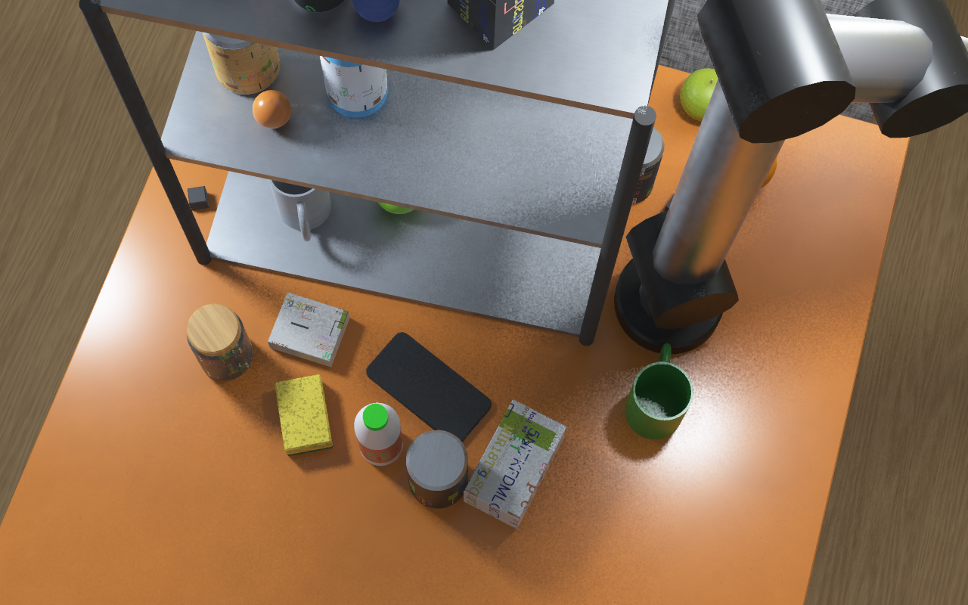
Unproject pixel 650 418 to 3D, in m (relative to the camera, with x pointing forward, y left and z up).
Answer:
(1.754, -0.203, -0.141)

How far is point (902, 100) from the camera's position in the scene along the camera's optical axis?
4.727 ft

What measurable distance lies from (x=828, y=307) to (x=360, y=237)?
625 mm

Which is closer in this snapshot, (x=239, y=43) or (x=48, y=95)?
(x=239, y=43)

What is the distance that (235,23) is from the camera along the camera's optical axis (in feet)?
4.301

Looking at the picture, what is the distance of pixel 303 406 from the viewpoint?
5.940 feet

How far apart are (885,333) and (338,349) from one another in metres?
1.404

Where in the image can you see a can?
(437,469)

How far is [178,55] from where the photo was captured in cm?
305.2

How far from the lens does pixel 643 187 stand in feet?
6.222

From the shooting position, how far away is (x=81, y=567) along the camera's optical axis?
176.8cm

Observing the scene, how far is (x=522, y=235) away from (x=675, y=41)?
2.276 feet

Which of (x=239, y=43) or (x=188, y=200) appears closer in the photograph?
(x=239, y=43)

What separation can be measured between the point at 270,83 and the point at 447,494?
1.724 feet

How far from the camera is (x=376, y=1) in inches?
50.32

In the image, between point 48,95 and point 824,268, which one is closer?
point 824,268

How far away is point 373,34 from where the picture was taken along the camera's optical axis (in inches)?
51.56

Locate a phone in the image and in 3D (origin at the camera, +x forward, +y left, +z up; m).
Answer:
[428,386], at (1.845, 0.071, -0.108)

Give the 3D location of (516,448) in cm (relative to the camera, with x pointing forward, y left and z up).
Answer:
(176.6, -3.9, -17.8)
